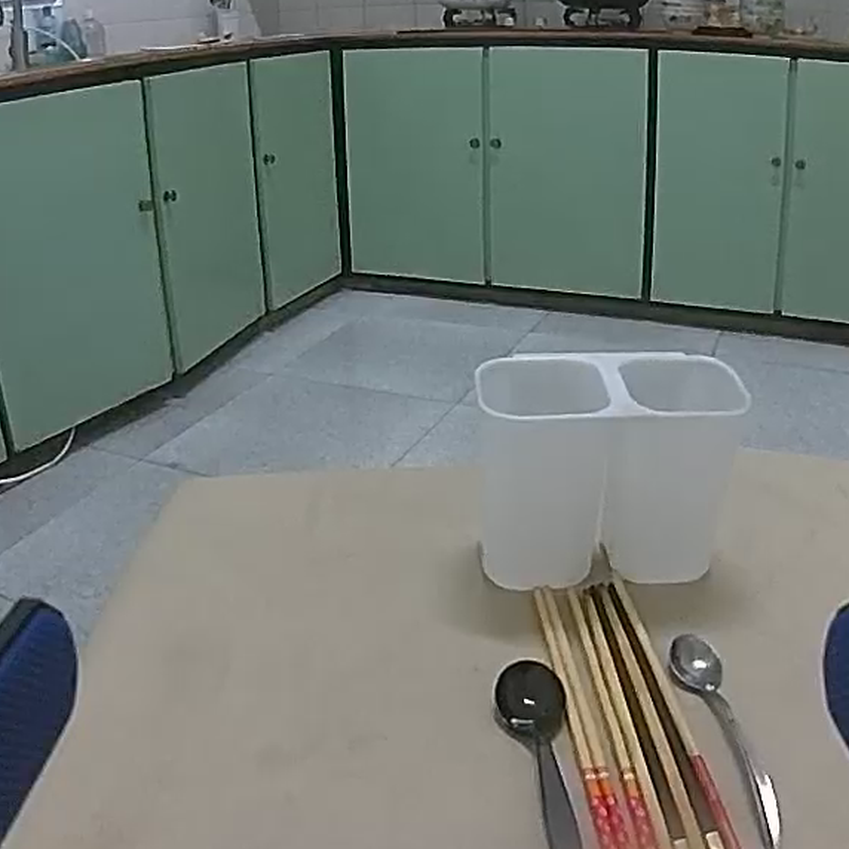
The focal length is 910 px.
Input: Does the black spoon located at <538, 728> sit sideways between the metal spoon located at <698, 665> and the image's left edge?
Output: yes
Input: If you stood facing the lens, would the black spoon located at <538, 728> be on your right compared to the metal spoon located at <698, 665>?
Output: yes
